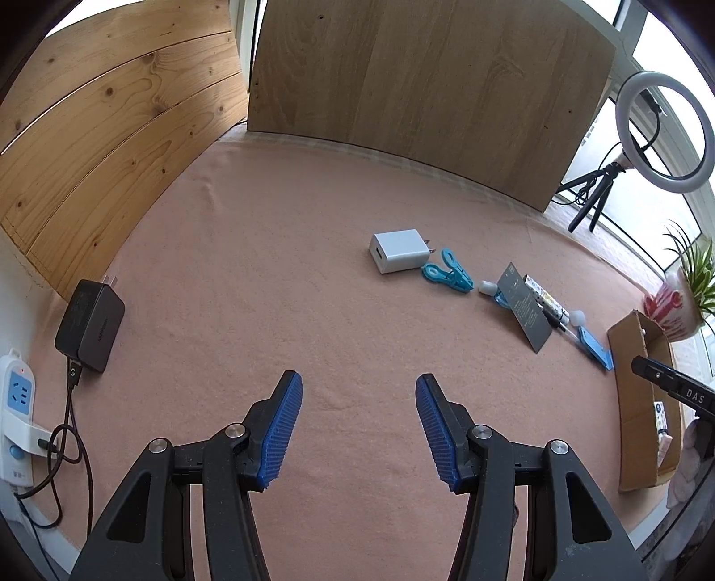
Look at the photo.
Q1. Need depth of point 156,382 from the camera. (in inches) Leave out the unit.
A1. 6.3

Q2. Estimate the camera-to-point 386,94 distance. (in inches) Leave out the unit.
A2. 12.3

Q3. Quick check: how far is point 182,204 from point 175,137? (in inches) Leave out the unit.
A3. 4.2

